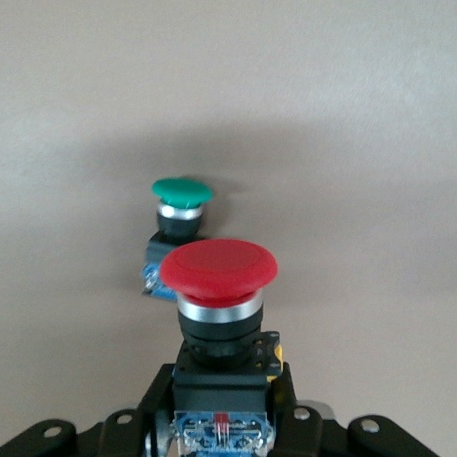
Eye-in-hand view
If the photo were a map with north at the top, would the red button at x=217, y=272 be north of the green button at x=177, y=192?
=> no
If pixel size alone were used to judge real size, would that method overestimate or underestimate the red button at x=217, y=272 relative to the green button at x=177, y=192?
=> overestimate
